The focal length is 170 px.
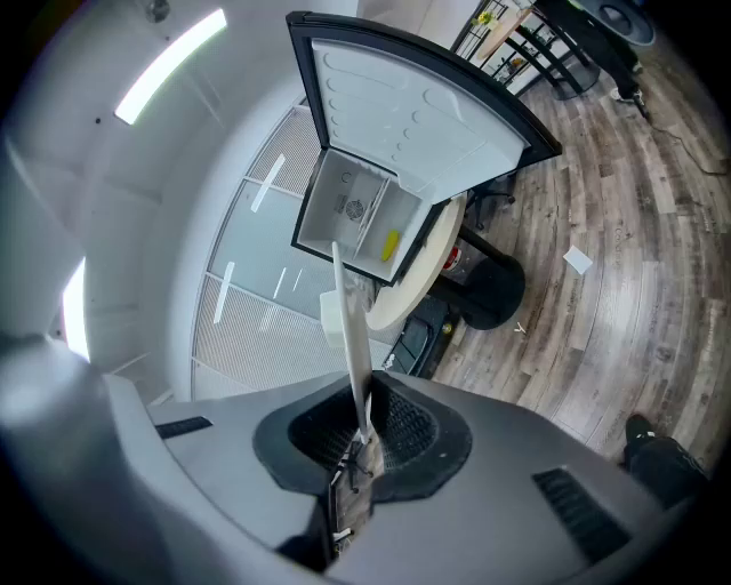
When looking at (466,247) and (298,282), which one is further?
(298,282)

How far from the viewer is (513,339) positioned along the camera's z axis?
2.529ft

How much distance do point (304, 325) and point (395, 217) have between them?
1.429 metres

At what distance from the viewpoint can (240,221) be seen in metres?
1.533

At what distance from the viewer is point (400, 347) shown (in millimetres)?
1623

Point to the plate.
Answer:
(353, 331)

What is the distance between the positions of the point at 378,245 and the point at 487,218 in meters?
1.135

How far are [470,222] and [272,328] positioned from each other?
2282 mm

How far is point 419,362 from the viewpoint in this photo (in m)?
1.299

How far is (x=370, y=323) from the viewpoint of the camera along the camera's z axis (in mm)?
936

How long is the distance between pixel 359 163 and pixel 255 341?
1963 mm

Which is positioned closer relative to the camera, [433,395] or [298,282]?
[433,395]

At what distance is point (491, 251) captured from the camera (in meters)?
0.948

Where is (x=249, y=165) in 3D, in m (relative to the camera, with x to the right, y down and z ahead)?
(-1.312, -1.395, 1.458)

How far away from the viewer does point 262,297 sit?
163.9 cm

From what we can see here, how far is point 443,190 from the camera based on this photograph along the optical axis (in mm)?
422

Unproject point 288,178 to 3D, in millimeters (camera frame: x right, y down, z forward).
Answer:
(-838, -1185, 1564)

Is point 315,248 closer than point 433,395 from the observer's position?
No
